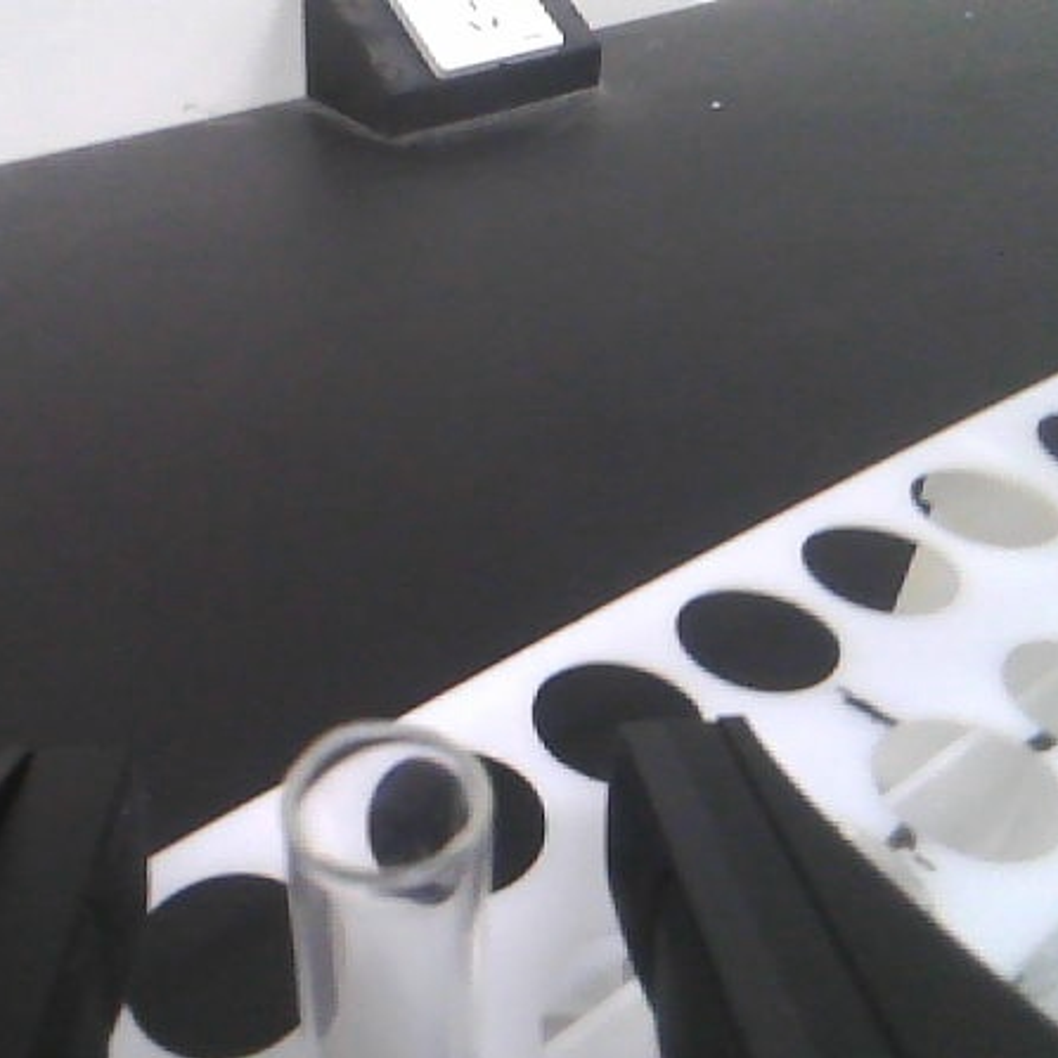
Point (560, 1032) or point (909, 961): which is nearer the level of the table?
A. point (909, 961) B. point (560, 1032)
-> B
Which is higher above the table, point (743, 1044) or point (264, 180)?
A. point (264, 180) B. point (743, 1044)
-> B
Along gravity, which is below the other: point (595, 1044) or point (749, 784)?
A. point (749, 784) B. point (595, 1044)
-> B
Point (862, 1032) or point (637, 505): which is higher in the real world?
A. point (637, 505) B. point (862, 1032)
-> B
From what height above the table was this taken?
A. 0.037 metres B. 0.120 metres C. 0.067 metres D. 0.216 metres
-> D
